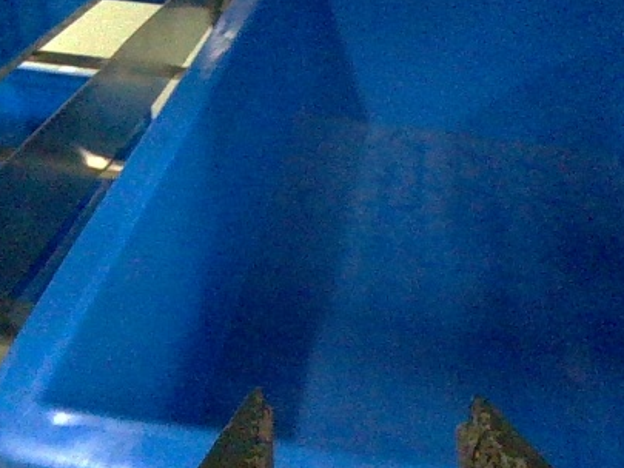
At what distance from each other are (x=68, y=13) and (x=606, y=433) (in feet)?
2.53

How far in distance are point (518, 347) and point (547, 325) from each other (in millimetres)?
33

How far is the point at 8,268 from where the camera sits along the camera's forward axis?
453 millimetres

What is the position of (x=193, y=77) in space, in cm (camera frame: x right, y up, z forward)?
(-5.9, 7.8, 31.6)

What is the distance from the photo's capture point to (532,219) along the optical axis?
52.6 cm

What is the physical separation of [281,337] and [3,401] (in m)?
0.26

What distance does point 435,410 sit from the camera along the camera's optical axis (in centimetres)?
38.1

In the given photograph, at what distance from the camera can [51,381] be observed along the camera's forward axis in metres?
0.18

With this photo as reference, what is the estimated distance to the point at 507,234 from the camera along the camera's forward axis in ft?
1.68

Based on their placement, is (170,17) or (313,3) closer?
(313,3)

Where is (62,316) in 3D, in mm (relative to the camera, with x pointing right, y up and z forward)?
(-79, -26, 194)

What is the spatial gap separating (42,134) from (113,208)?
0.991ft

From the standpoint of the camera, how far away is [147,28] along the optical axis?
0.68 meters

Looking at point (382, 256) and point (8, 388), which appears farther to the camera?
point (382, 256)

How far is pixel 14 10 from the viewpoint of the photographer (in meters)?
0.68

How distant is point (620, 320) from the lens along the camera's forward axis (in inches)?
17.50

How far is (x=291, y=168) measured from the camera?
1.822 ft

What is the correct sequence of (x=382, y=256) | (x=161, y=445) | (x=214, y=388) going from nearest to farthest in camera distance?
(x=161, y=445) < (x=214, y=388) < (x=382, y=256)

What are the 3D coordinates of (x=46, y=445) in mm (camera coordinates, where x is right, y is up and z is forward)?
(-70, -56, 160)

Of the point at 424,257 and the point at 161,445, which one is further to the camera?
the point at 424,257

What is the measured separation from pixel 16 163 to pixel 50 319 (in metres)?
0.31

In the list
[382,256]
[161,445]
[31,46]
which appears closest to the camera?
[161,445]

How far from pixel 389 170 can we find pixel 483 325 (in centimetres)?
18.5
